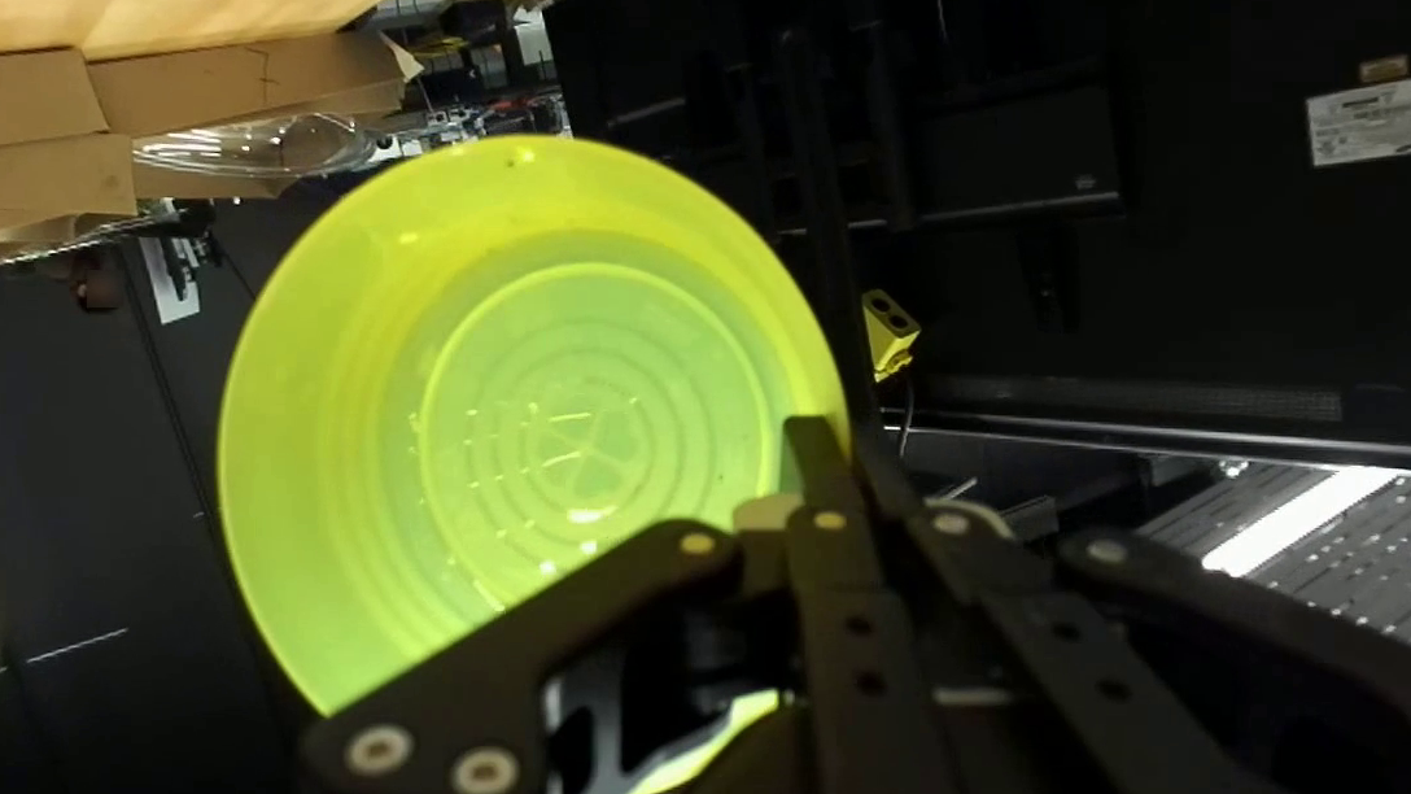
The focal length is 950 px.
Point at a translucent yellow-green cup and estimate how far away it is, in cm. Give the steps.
Pixel: (580, 435)
Edges: (220, 505), (771, 251)
Size in pixels = √((771 - 220)² + (505 - 251)²) = 607 px
Physical size ≈ 11.8 cm
Depth = focal length · physical size / size in pixels = 950 · 11.8 / 607 = 18.5 cm
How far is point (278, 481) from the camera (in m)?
0.191
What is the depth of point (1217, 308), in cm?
113.7
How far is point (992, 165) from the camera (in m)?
1.336
